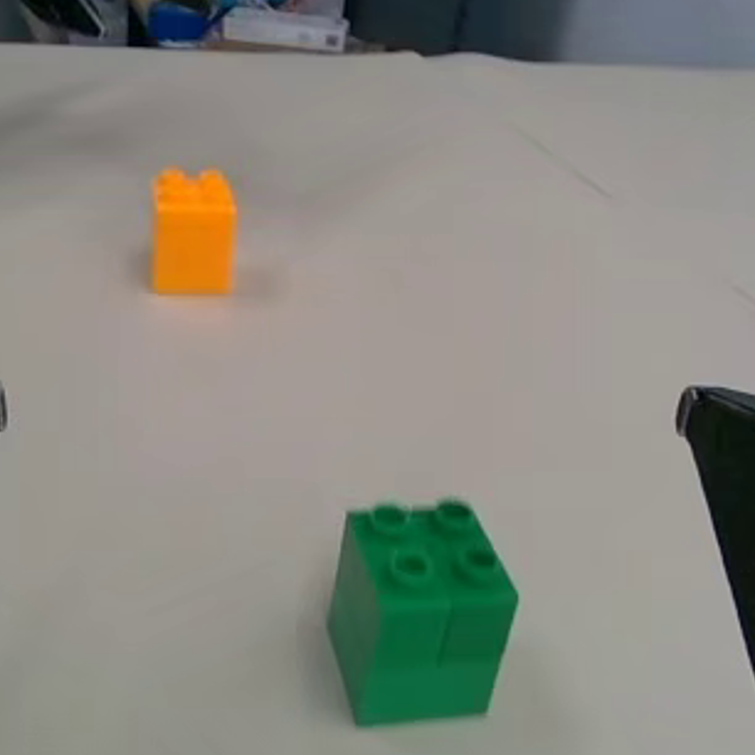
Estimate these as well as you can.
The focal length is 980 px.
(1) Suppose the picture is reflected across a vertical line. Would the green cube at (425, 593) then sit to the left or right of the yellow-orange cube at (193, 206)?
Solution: left
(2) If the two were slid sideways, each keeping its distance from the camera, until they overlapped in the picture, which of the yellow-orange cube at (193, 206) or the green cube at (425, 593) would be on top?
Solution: the green cube
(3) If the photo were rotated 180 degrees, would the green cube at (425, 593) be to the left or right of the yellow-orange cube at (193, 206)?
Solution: left
